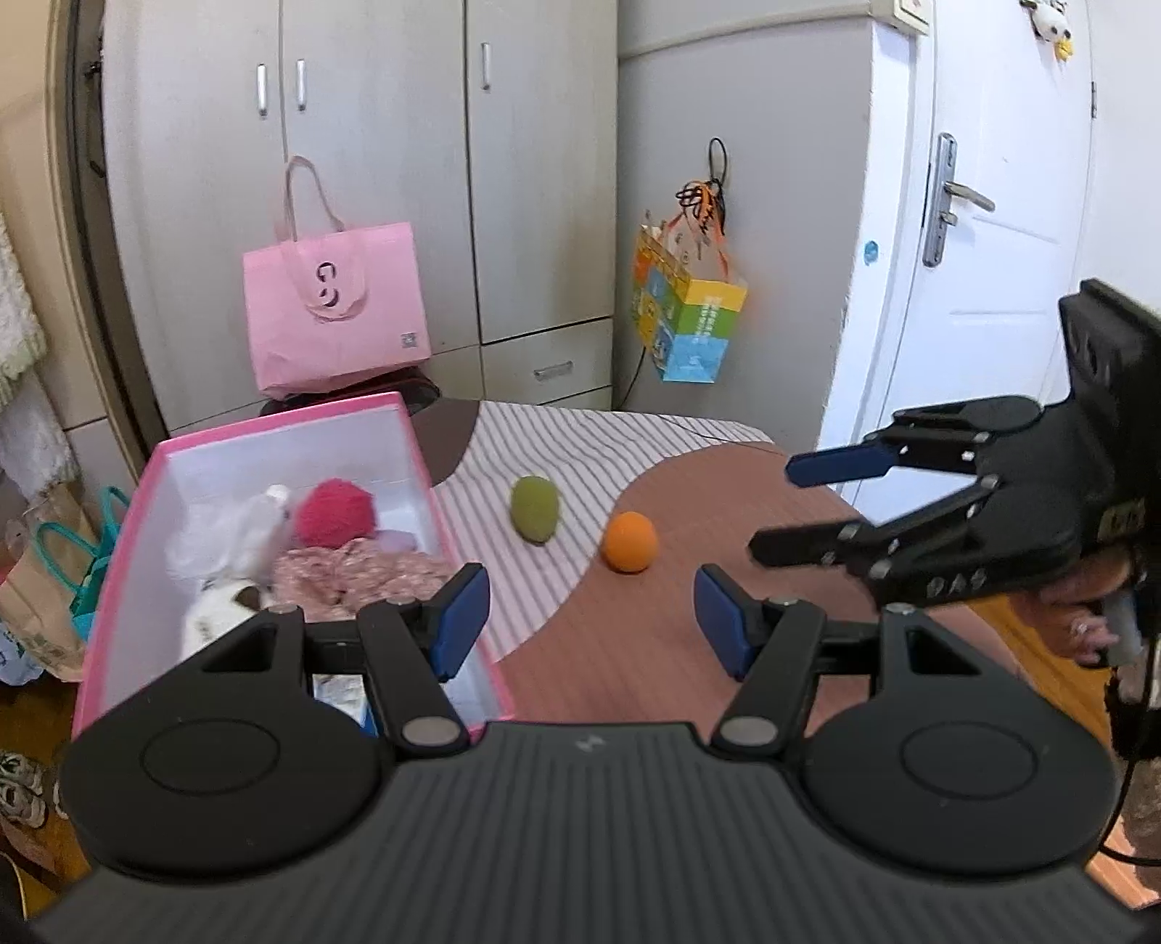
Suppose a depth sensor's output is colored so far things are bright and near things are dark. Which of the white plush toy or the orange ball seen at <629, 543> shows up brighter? The orange ball
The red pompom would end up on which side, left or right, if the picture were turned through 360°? Left
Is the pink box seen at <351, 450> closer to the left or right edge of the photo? Left
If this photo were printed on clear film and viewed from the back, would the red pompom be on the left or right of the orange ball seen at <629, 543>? Right
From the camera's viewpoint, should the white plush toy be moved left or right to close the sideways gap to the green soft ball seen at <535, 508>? Right
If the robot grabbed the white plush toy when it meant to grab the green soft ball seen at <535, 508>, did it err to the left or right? Left
